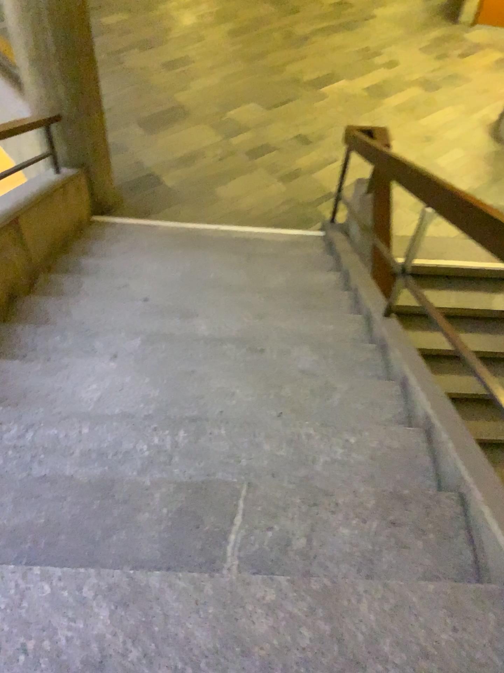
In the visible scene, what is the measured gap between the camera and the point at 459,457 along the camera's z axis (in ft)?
6.17

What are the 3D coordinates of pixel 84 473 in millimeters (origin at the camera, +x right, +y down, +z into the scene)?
(-538, 463, 1794)

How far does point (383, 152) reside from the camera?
2971 mm

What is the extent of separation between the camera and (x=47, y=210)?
3406 mm

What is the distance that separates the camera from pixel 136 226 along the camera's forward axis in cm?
445

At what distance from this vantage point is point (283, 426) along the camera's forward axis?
2.15 meters

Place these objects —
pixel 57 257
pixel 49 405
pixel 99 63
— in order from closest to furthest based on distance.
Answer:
pixel 49 405, pixel 57 257, pixel 99 63

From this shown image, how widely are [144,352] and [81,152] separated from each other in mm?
2268

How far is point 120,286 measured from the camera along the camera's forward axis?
129 inches

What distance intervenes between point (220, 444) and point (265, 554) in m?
0.49

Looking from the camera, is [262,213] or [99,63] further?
[262,213]

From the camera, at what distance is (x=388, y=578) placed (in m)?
1.56

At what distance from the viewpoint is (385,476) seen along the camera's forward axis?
6.32ft

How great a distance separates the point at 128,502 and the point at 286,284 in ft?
6.91

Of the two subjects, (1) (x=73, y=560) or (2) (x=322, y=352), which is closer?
(1) (x=73, y=560)

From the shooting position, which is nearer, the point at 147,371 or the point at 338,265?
the point at 147,371

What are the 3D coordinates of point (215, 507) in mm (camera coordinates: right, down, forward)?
(-110, 546, 1709)

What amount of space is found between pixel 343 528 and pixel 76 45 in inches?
137

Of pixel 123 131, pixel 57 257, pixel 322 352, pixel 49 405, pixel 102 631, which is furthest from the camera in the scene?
pixel 123 131

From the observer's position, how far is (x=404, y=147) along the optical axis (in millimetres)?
4598

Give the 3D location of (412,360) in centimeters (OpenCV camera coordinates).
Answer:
(72, 14, 247)

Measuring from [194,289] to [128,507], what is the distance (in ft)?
5.94

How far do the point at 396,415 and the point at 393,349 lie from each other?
1.74 feet
